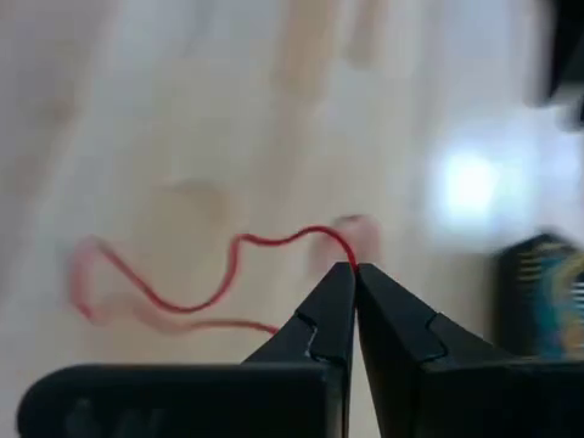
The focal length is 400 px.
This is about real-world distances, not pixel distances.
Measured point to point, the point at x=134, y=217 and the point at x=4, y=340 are 7 centimeters apart.
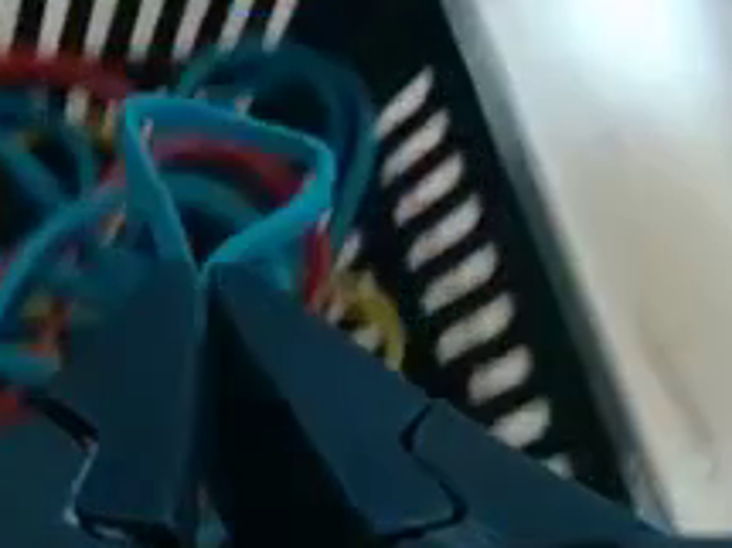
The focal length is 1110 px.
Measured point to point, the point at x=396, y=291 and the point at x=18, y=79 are 6 centimeters apart.
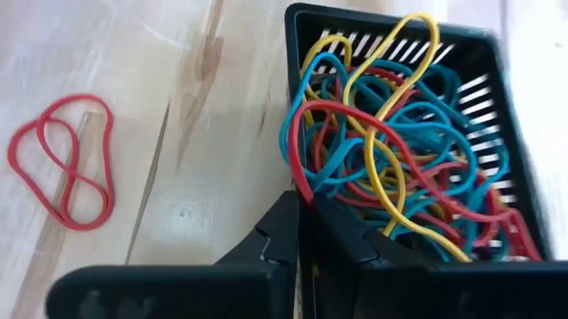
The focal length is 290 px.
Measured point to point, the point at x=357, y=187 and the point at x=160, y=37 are 15 centimeters apart.
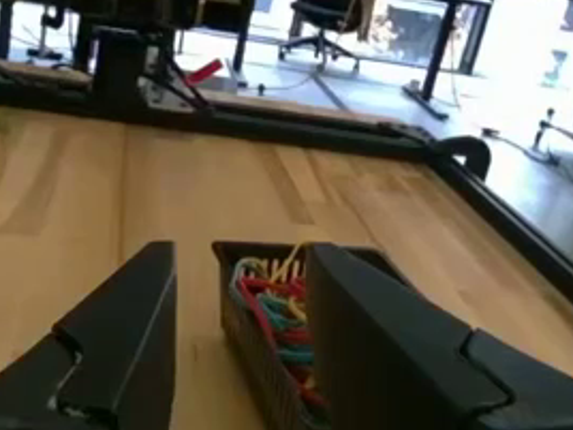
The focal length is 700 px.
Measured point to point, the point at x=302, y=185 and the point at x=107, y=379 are 62 centimeters apart.
